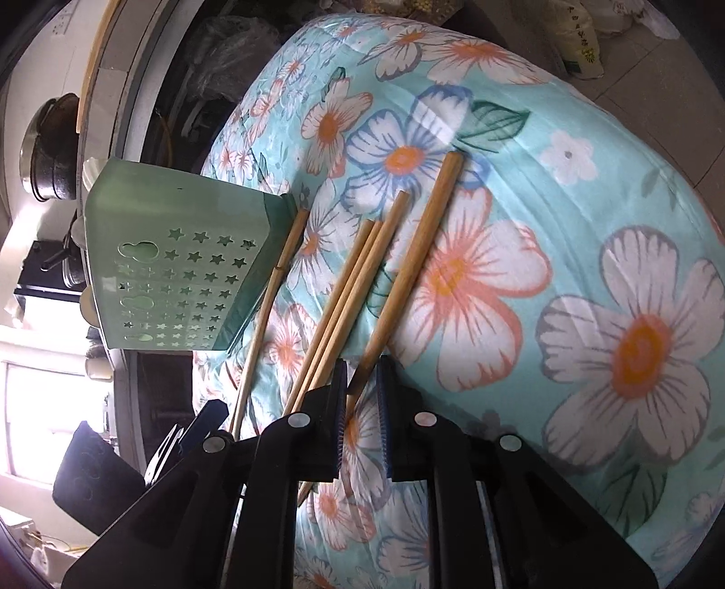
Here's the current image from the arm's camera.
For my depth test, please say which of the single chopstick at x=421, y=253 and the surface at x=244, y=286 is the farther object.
The surface at x=244, y=286

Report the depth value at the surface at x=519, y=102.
About 2.5 in

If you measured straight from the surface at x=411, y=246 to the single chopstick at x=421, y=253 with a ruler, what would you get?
About 0.2 in

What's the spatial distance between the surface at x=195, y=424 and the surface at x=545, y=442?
About 8.0 in

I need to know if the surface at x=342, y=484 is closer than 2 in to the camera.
No

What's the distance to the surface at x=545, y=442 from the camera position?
About 2.3 in

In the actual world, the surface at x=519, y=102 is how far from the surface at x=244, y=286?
About 8.0 in

